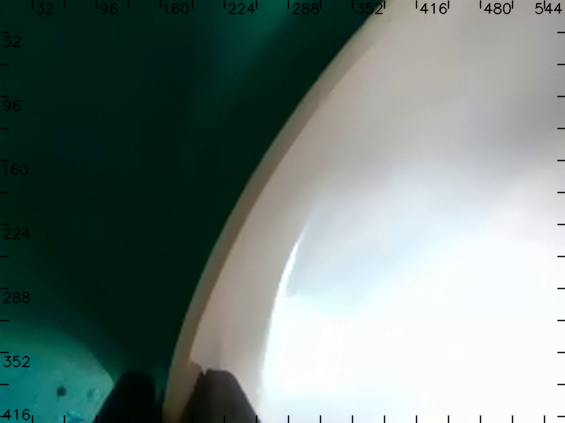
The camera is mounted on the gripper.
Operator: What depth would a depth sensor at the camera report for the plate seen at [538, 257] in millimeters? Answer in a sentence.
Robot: Looking through the camera, the plate seen at [538, 257] is about 103 millimetres away.
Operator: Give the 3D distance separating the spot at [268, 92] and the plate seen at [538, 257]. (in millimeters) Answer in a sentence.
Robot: The real-world distance between the spot at [268, 92] and the plate seen at [538, 257] is approximately 43 millimetres.
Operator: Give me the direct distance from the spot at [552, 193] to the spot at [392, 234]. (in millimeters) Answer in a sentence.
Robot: Measured in 3D, the distance from the spot at [552, 193] to the spot at [392, 234] is 21 millimetres.
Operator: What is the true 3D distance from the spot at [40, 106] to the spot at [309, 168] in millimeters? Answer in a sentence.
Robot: Going straight from the spot at [40, 106] to the spot at [309, 168] covers 33 millimetres.
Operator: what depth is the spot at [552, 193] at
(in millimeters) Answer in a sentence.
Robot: From where the picture was taken, the spot at [552, 193] is about 100 millimetres away.
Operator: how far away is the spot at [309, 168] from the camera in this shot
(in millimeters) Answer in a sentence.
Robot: The camera is separated from the spot at [309, 168] by 89 millimetres.
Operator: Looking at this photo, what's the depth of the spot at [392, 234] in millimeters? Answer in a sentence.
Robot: The scene depth at the spot at [392, 234] is 96 millimetres.
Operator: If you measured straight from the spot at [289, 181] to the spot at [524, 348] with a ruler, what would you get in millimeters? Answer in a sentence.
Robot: The straight-line distance between the spot at [289, 181] and the spot at [524, 348] is 43 millimetres.
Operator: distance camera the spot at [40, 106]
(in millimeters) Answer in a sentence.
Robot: The range from the camera to the spot at [40, 106] is 86 millimetres.
